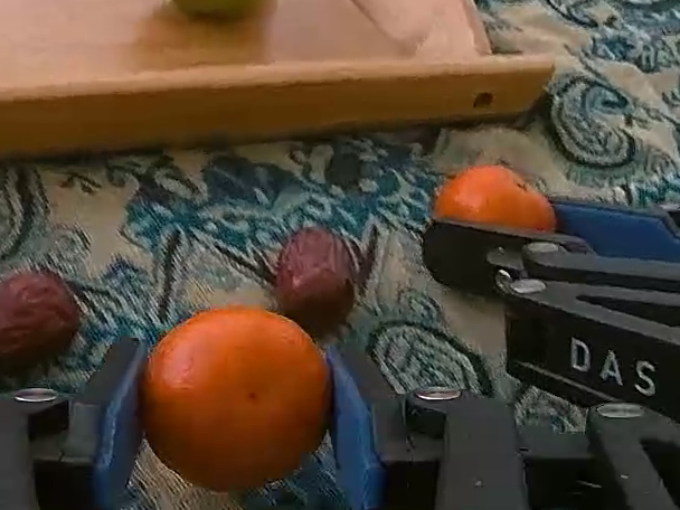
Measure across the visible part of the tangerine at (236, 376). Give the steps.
True size ≈ 3.2 cm
Opposite edges: (236, 304), (236, 493)
Size in pixels = 493 − 304 = 189 px
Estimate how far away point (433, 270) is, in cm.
22.9
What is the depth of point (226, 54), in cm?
30.6
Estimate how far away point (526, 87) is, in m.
0.30
